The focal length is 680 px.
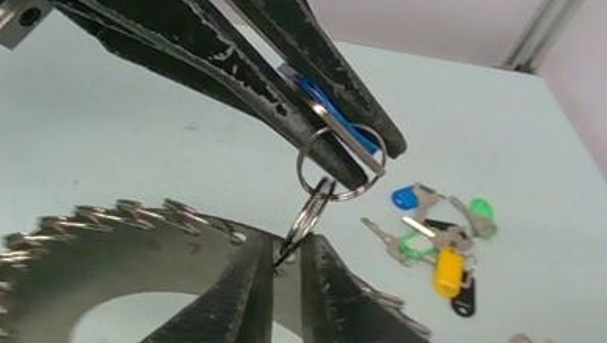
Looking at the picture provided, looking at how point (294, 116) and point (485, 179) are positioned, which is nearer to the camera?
point (294, 116)

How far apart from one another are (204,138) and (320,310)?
0.503m

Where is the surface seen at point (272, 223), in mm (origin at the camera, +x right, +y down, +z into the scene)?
(-26, 42, 550)

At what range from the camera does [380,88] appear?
728 mm

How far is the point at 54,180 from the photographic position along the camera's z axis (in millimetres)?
507

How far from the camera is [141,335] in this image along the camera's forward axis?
1.458 feet

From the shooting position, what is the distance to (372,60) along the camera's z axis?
30.04 inches

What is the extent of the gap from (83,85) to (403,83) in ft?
1.131

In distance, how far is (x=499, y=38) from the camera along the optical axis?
0.892m

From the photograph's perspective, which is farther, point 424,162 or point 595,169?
point 595,169

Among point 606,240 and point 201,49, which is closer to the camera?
point 201,49

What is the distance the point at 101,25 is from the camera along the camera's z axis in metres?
0.164

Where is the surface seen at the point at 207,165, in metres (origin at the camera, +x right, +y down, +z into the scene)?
(-0.081, -0.005, 0.571)

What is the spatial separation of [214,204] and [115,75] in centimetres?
16.4

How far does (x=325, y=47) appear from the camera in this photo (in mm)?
129

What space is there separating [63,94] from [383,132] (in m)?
0.490

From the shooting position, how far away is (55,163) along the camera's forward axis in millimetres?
518
